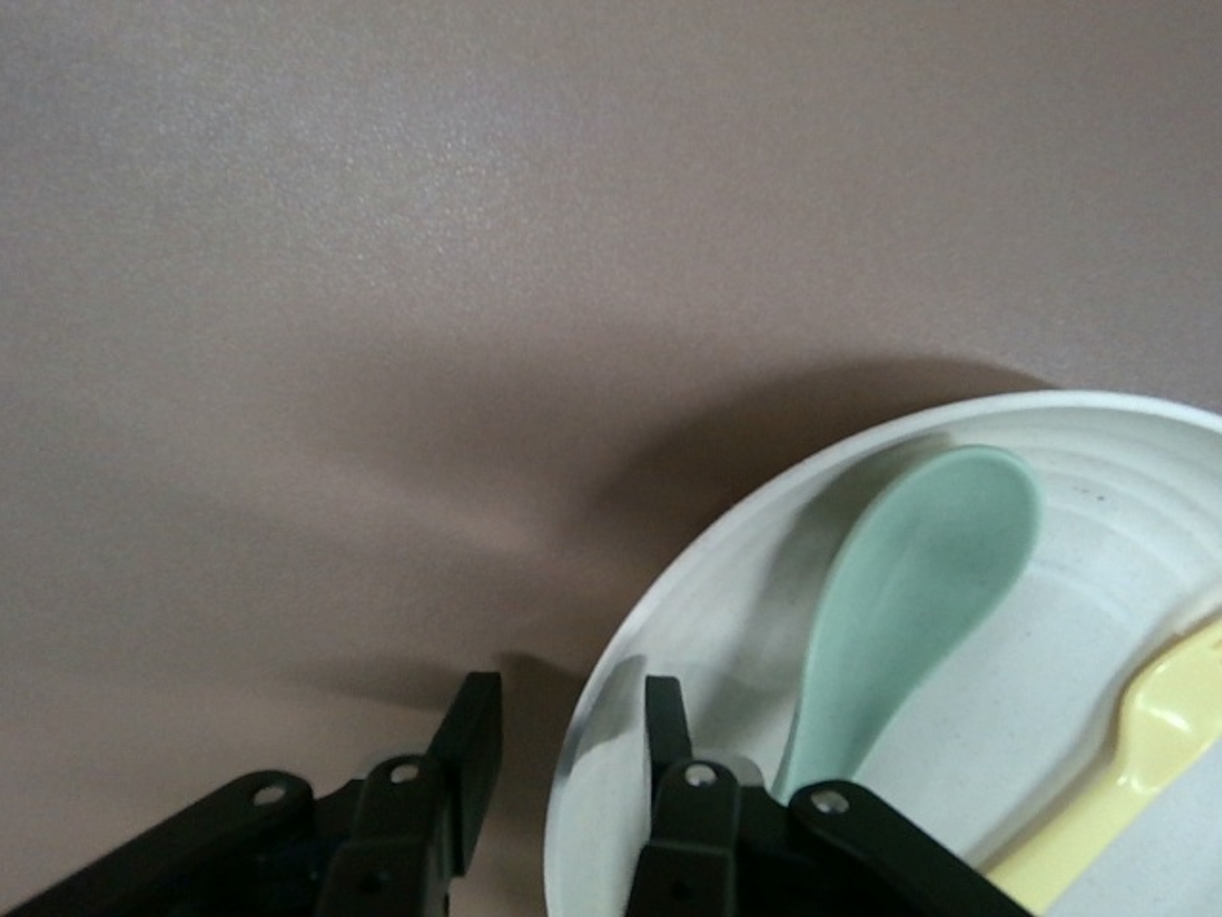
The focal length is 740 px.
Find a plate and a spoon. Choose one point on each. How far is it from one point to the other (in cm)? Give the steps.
Plate: pixel (1003, 726), depth ≈ 17.9 cm
Spoon: pixel (936, 553), depth ≈ 15.5 cm
Difference in the image plane ≈ 5.3 cm
Depth difference = 17.9 - 15.5 = 2.4 cm
Total distance = sqrt(difference in the image plane^2 + depth difference^2) = sqrt(5.3^2 + 2.4^2) = 5.8 cm
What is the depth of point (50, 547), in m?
0.157
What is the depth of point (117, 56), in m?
0.139
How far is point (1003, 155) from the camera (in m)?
0.154
